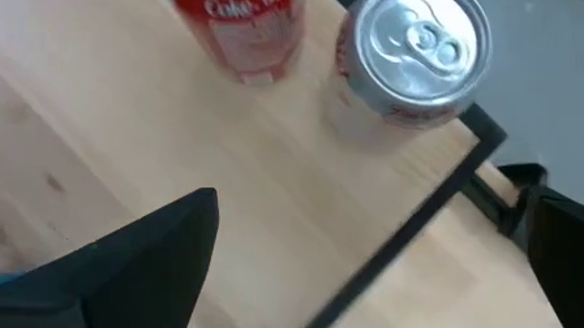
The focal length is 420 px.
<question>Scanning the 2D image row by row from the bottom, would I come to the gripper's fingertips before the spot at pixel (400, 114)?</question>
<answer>Yes.</answer>
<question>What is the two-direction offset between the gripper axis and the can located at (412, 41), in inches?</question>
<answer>0.7 in to the right and 1.3 in up.</answer>
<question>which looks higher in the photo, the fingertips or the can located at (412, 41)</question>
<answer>The can located at (412, 41).</answer>
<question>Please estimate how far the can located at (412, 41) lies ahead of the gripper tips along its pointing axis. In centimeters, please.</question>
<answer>7.0 cm.</answer>
